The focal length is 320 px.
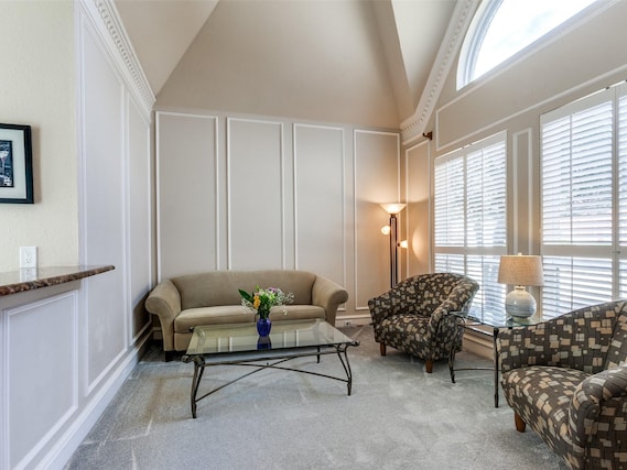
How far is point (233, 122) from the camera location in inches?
161

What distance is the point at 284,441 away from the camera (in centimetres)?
188

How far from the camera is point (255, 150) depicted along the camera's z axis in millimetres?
4189

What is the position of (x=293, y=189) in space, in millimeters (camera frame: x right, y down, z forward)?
(-273, -607, 4328)

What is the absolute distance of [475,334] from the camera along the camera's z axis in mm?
3386

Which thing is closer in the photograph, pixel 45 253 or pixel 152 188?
pixel 45 253

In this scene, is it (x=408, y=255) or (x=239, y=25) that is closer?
(x=239, y=25)

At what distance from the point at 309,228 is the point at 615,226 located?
303 centimetres

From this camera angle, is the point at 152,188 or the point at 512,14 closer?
the point at 512,14

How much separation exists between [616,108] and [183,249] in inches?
163

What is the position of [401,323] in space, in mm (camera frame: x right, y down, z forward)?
(837, 842, 3086)

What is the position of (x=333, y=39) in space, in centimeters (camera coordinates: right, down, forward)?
(23, -230, 377)

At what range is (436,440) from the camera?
1902mm

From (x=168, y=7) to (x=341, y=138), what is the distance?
248 centimetres

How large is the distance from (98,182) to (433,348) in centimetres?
290

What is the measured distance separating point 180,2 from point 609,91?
3.49 metres

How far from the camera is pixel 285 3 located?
3.43m

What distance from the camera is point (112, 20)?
227 centimetres

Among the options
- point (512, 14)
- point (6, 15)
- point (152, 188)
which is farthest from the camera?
point (152, 188)

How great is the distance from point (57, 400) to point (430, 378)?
261 centimetres

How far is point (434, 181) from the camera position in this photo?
13.2 ft

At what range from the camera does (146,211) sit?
11.7ft

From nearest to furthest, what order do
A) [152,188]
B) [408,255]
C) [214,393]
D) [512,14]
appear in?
[214,393] → [512,14] → [152,188] → [408,255]
